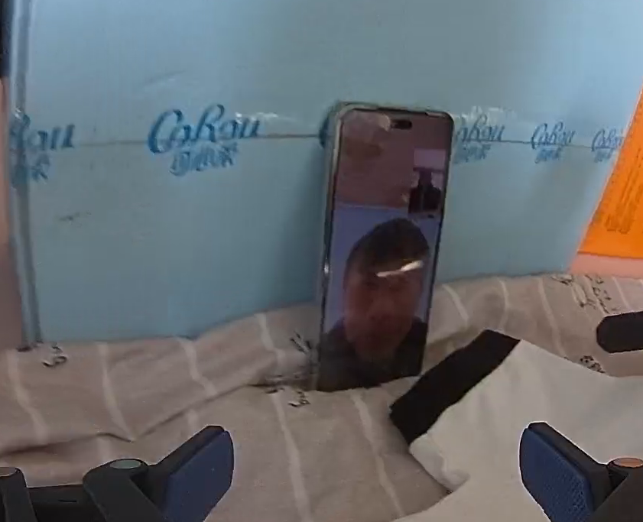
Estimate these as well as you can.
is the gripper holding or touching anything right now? no, its fingers are open with nothing between them.
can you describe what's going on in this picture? a phone showing what looks like a video call is propped upright against a light blue panel with blue lettering on it. it stands on a beige striped cloth, with a white and black piece of fabric next to it and something orange off to the right. two dark gripper fingers poke in at the bottom.
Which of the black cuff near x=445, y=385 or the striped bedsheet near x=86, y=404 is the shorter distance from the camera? striped bedsheet
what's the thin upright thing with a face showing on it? a phone
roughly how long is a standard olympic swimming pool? 50 metres
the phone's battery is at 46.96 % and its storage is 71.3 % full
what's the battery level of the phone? 46.96 %
